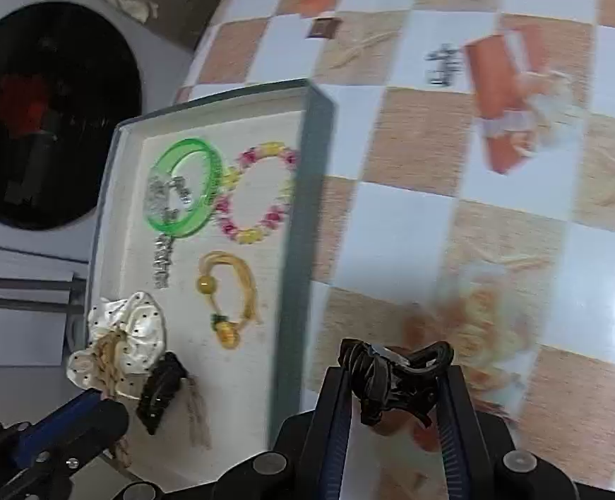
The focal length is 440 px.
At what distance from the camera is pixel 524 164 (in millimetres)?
215

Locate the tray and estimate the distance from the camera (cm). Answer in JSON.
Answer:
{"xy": [290, 243], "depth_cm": 25.1}

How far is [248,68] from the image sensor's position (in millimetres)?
338

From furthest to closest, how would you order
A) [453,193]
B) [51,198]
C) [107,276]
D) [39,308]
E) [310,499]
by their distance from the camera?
[51,198] → [39,308] → [107,276] → [453,193] → [310,499]

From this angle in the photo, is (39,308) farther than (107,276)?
Yes

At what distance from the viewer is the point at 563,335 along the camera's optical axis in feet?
0.62

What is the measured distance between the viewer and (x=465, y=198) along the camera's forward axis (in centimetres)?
23.1

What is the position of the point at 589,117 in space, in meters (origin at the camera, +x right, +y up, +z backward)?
(0.154, 0.078, -0.198)

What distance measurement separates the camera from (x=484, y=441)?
3.05 inches

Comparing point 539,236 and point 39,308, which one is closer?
point 539,236

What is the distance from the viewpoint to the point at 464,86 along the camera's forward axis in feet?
0.79

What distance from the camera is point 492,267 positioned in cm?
21.7

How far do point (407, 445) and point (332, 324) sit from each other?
85mm

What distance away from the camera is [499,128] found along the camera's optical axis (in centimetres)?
22.6

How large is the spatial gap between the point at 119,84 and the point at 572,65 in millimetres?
981

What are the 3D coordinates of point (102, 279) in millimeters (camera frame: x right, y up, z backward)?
(-187, -24, -363)

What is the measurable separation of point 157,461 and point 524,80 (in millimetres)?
397

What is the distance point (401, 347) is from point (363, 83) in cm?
17.5
